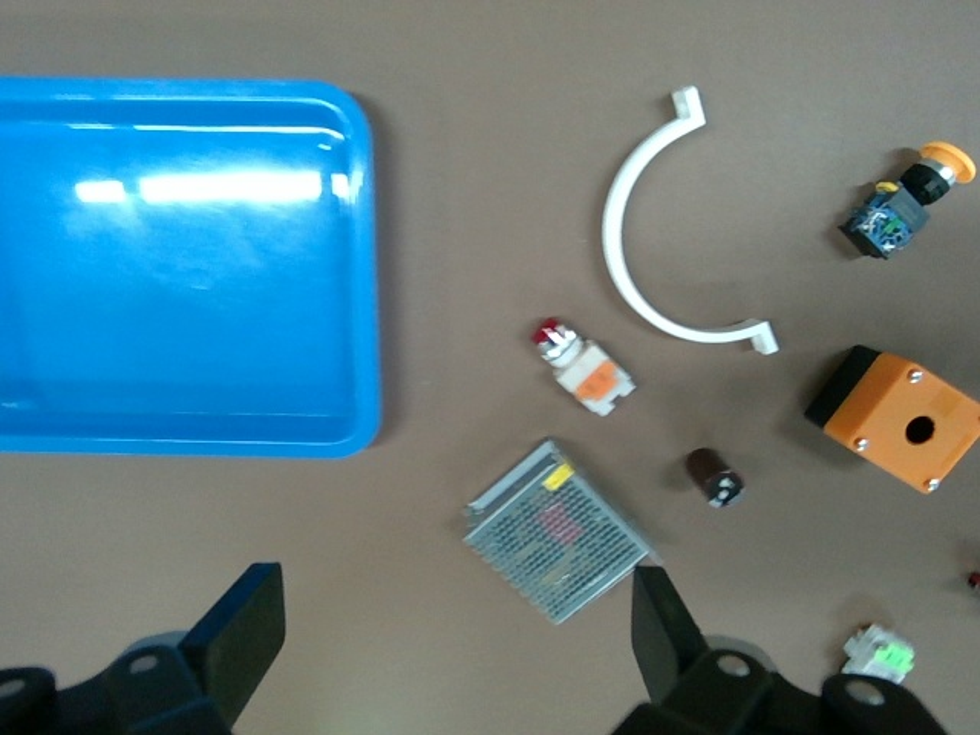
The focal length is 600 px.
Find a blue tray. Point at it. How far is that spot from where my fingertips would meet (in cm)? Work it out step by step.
Where the fingertips would meet: at (457, 598), depth: about 16.4 cm
Blue tray: at (189, 310), depth: about 45.1 cm
Ahead = object depth - fingertip depth = 45.1 - 16.4 = 28.7 cm
Right of the fingertips: about -22.4 cm
Down from the fingertips: about -11.1 cm
Distance = sqrt(ahead^2 + right^2 + down^2) = sqrt(28.7^2 + (-22.4)^2 + (-11.1)^2) = 38.1 cm
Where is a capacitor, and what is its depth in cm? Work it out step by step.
Position in the image: (723, 486)
Opposite edges: (697, 450), (733, 503)
Size in pixels = sqrt((733 - 697)^2 + (503 - 450)^2) = 64 px
Real size: about 5.1 cm
Distance from the camera = focal length * real size / size in pixels = 600 * 5.1 / 64 = 47.8 cm
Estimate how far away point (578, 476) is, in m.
0.447
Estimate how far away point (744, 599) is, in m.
0.521
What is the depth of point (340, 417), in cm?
47.0
